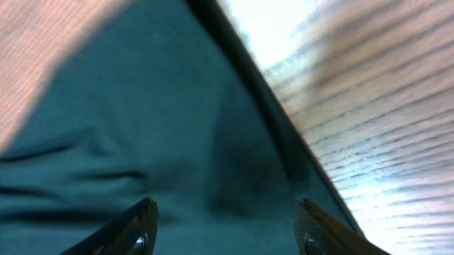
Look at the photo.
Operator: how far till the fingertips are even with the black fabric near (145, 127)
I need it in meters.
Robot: 0.084 meters forward.
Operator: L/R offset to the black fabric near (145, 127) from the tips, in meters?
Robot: Maybe 0.060 meters left.
